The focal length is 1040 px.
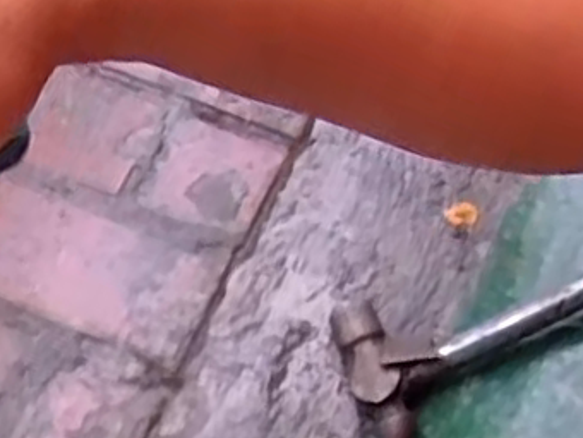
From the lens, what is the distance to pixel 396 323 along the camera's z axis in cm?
85.4

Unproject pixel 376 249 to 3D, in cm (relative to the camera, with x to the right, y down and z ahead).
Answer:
(7.2, 2.6, 87.0)

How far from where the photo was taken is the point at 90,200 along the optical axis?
89.9 cm

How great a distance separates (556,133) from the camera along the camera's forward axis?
33.6 centimetres

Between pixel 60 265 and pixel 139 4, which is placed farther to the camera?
pixel 60 265

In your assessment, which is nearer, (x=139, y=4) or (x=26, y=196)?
(x=139, y=4)

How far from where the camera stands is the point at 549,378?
2.587 ft

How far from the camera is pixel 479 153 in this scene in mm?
347

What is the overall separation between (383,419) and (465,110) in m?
0.501

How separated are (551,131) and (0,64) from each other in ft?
0.573

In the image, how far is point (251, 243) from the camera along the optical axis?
2.880 feet

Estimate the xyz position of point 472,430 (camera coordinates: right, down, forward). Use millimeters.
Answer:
(139, 162, 786)

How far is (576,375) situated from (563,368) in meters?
0.012

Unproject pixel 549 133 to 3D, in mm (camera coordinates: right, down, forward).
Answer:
(85, -28, 335)

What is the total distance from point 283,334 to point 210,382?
0.070 m

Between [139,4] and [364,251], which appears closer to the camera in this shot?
[139,4]

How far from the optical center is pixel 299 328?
0.857 m

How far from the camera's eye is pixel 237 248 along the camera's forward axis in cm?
87.8

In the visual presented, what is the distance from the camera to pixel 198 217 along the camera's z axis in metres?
0.890

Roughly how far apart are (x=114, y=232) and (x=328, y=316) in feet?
0.639

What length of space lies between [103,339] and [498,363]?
1.044 feet
